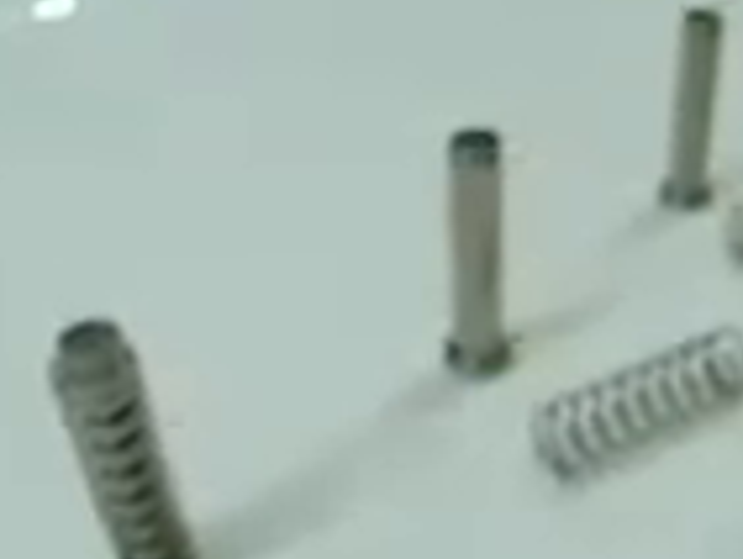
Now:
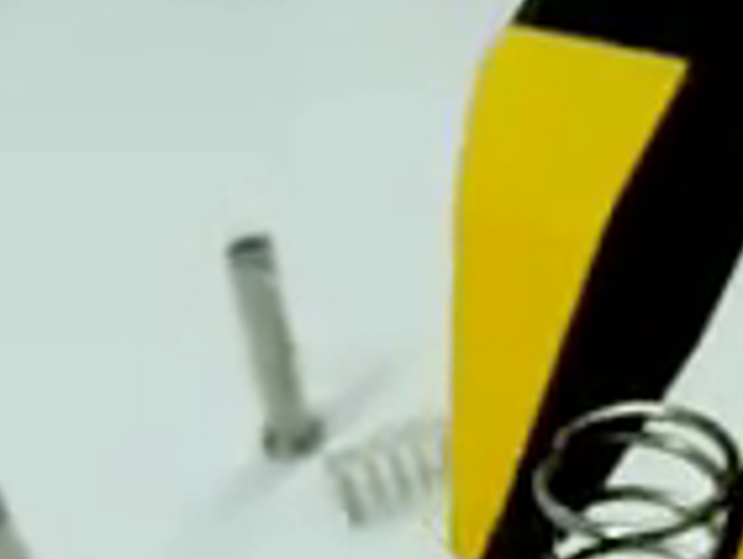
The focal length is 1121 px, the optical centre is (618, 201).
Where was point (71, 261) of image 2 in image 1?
[470, 33]
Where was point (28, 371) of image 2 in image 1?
[433, 109]
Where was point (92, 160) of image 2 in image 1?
out of view
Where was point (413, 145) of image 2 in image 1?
out of view
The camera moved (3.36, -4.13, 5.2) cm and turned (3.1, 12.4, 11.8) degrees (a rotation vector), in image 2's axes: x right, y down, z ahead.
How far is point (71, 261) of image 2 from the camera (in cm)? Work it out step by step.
In image 1: (470, 33)
Lens distortion: too large to triangulate
Depth by eye ~ 36.2 cm
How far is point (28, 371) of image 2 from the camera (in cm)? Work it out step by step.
In image 1: (433, 109)
Lens distortion: too large to triangulate
Depth by eye ~ 30.3 cm
